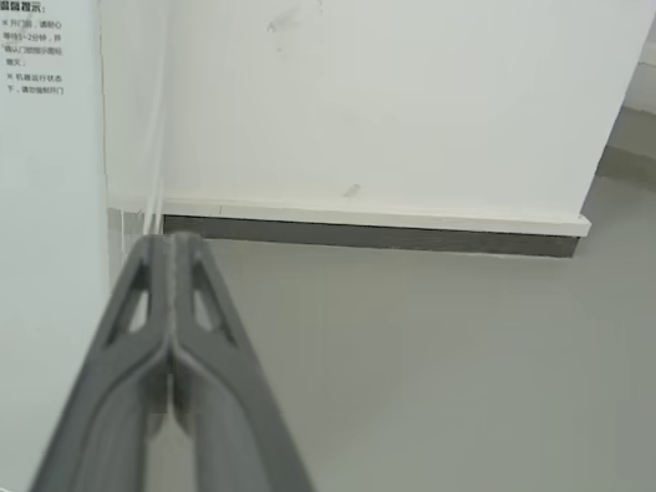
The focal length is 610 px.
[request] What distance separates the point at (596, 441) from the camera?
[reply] 81.3 cm.
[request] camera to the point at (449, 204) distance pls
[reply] 108.8 cm.
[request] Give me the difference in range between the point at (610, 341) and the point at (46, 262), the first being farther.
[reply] 63.1 cm.
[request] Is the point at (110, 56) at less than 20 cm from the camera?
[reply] No.
